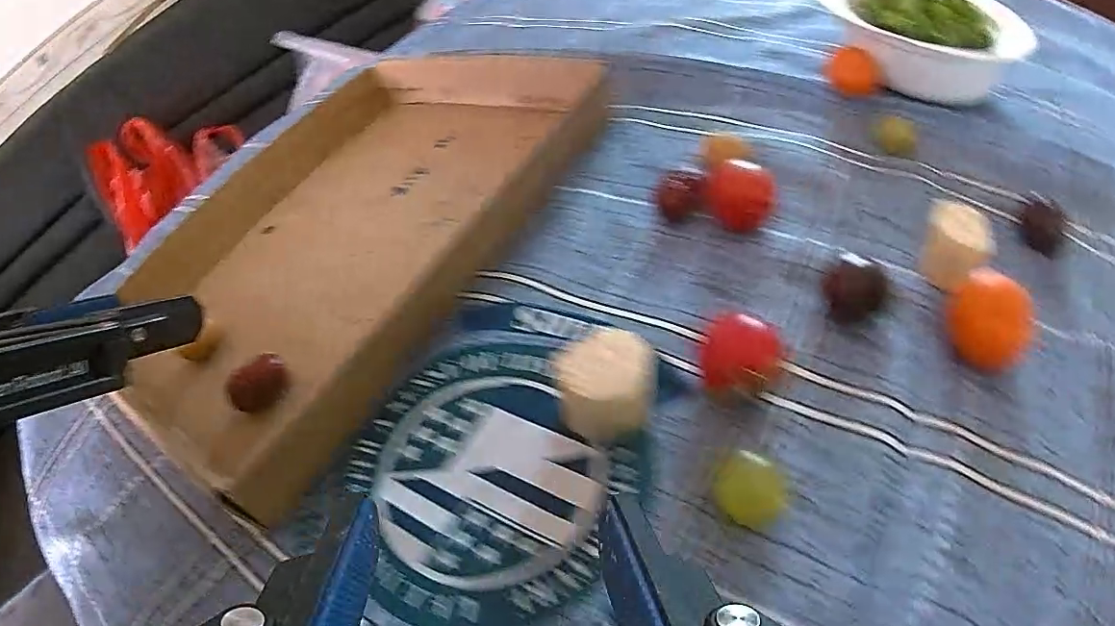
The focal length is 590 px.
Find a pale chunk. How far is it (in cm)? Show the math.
Position in the image: (606, 382)
Opposite edges: (596, 329), (620, 440)
Size in pixels = √((620 - 596)² + (440 - 329)²) = 114 px
Actual size ≈ 3.9 cm
Depth = focal length · actual size / size in pixels = 590 · 3.9 / 114 = 20.2 cm
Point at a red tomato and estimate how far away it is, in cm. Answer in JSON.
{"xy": [741, 350], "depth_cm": 18.2}
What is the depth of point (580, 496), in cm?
19.6
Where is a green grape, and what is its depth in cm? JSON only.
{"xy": [750, 488], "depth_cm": 16.3}
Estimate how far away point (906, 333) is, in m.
0.188
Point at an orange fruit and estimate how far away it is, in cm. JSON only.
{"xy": [991, 316], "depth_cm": 15.1}
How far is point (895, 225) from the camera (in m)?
0.220
